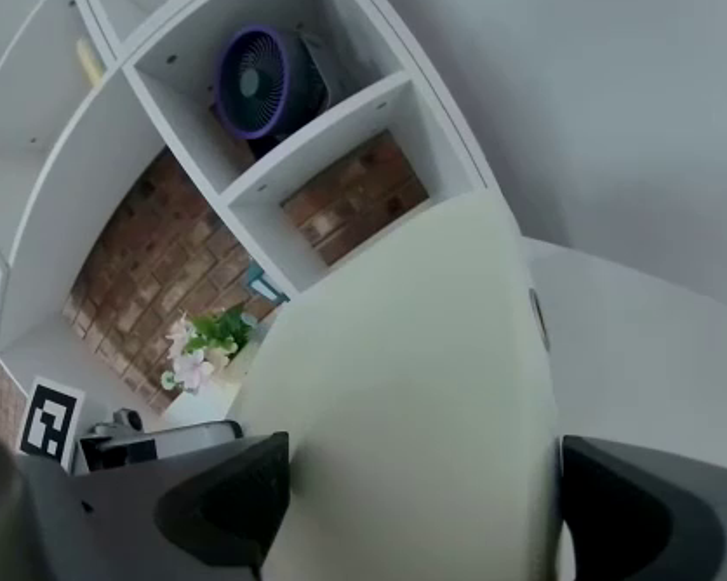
Comparing pixel (578, 357) and pixel (280, 112), the smaller distance from the camera belongs to pixel (578, 357).
Pixel (280, 112) and pixel (613, 268) sit about 0.396 m from each other.
The depth at pixel (376, 119) is 0.370 m.
Pixel (353, 108) appears at a camera distance of 0.272 m.
In this photo, of pixel (428, 105) and pixel (613, 268), the more distant one is pixel (428, 105).
Measured from the camera, pixel (626, 225) is 0.283 m away.
From pixel (353, 108) to pixel (376, 119) it is 0.116 m.
